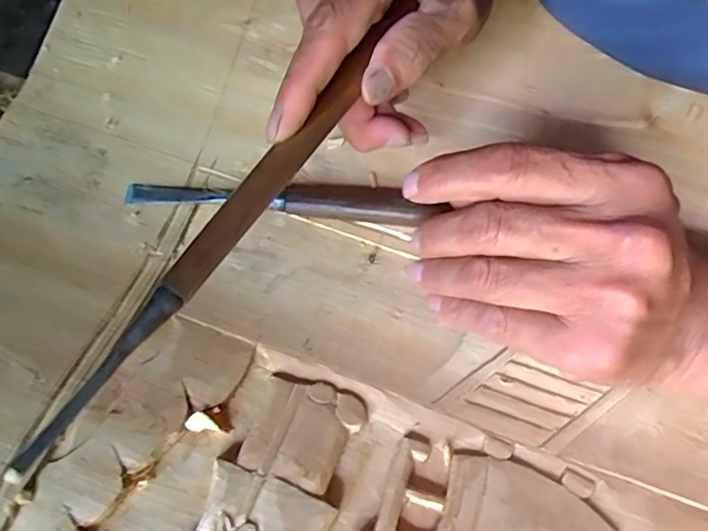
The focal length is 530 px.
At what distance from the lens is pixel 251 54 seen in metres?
0.330

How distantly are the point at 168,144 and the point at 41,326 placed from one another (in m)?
0.126

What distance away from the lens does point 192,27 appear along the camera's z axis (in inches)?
13.55

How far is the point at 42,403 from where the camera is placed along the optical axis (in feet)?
0.776

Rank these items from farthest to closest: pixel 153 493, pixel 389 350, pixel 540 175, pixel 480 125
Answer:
pixel 480 125, pixel 389 350, pixel 153 493, pixel 540 175

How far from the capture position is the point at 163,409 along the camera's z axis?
0.784 feet

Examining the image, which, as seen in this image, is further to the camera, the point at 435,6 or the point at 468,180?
the point at 435,6

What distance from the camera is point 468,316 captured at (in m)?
0.228

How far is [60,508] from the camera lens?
0.700ft

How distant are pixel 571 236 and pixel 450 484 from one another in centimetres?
11.9

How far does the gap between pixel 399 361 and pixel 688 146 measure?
204 mm

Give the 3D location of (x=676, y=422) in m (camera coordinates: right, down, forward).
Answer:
(0.156, 0.076, 0.253)

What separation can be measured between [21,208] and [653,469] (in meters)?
0.355

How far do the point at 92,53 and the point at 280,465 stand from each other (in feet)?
0.944

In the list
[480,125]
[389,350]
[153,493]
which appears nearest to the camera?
[153,493]

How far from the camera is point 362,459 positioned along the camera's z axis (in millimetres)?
239

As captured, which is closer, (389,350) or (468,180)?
(468,180)

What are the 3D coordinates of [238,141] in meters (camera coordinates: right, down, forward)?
(-0.069, -0.074, 0.318)

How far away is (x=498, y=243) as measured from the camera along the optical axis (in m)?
0.207

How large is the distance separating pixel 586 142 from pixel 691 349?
0.135 metres

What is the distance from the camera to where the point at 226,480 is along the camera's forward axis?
0.222 meters

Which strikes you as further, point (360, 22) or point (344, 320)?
point (344, 320)

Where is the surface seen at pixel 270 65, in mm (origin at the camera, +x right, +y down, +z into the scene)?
(-52, -124, 329)
